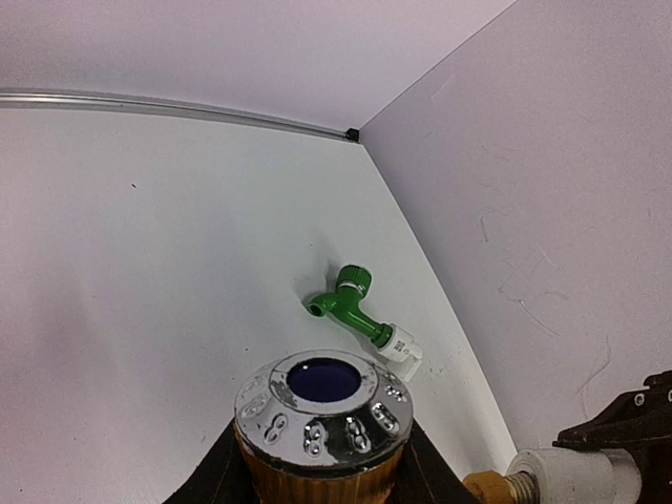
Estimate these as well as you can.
<question>Assess if the surface at <394, 227> is at a larger distance from the camera than the surface at <186, 341>. True or false?</question>
<answer>true</answer>
<question>Would you say the surface at <139, 443> lies more than 95 millimeters from where the camera is? True or false?</question>
<answer>true</answer>
<question>am i right that the surface at <278, 70> is further from camera than the surface at <350, 162>
True or false?</question>
<answer>false</answer>
<question>quick check: the surface at <252, 454> or the surface at <201, 42> closer to cam?</question>
<answer>surface at <252, 454></answer>
